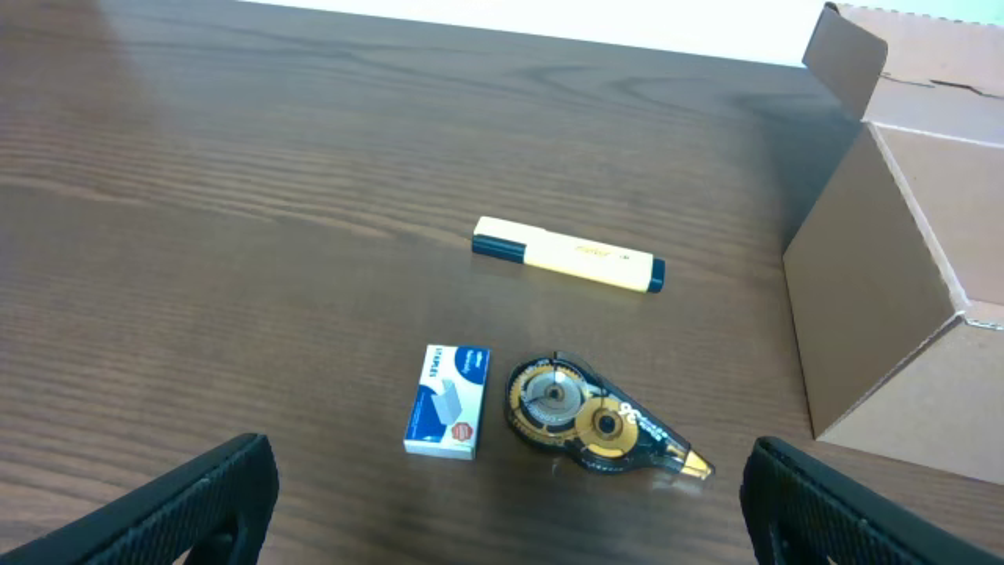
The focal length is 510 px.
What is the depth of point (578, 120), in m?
0.44
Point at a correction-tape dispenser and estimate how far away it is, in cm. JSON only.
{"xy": [596, 421], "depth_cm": 23.1}
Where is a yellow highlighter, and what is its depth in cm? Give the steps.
Location: (568, 258)
Endpoints: (472, 232), (663, 277)
Apparent size = sqrt((663 - 472)^2 + (277 - 232)^2) = 196 px
Actual size: about 11.7 cm
Distance = focal length * actual size / apparent size = 510 * 11.7 / 196 = 30.4 cm
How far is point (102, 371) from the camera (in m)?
0.25
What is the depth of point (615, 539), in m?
0.21
